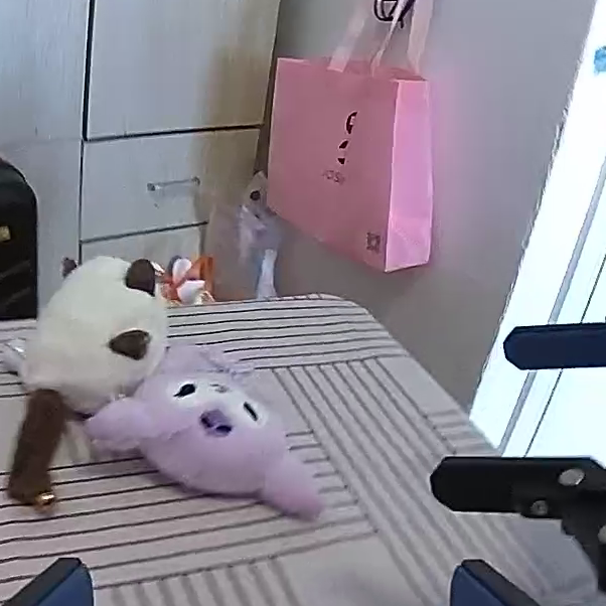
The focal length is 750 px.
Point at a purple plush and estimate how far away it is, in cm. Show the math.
Pixel: (211, 437)
Opposite edges: (193, 489), (239, 388)
Size in pixels = √((239 - 193)² + (489 - 388)²) = 111 px
Actual size ≈ 5.4 cm
Distance from the camera = focal length · actual size / size in pixels = 750 · 5.4 / 111 = 36.5 cm
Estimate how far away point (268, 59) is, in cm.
124.0
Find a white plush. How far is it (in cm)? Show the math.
Pixel: (71, 360)
Opposite edges: (59, 393), (135, 289)
Size in pixels = √((135 - 59)² + (393 - 289)²) = 129 px
Actual size ≈ 6.2 cm
Distance from the camera = focal length · actual size / size in pixels = 750 · 6.2 / 129 = 36.0 cm
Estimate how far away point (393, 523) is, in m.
0.35
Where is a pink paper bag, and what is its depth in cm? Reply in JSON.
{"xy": [351, 128], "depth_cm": 98.4}
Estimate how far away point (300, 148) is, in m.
1.09
